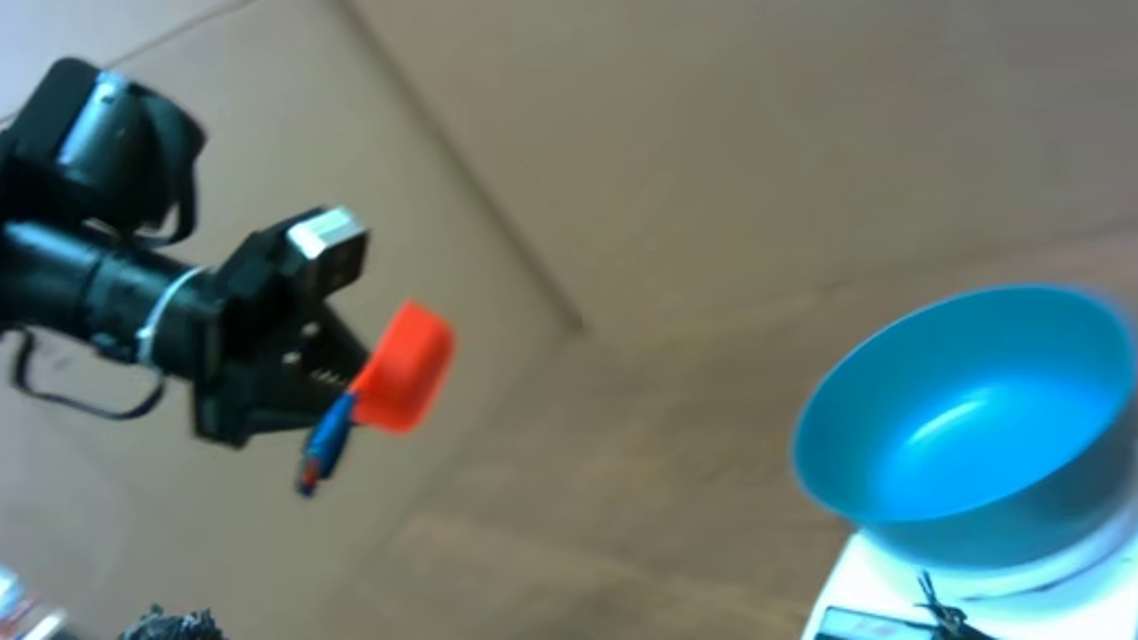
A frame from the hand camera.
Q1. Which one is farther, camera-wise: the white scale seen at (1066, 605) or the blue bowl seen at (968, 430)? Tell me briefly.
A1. That would be the blue bowl.

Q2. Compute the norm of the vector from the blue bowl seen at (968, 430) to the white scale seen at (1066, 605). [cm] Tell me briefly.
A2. Roughly 11.7 centimeters in a straight line.

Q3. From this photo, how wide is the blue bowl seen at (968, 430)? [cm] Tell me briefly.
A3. Approximately 16.1 centimeters.

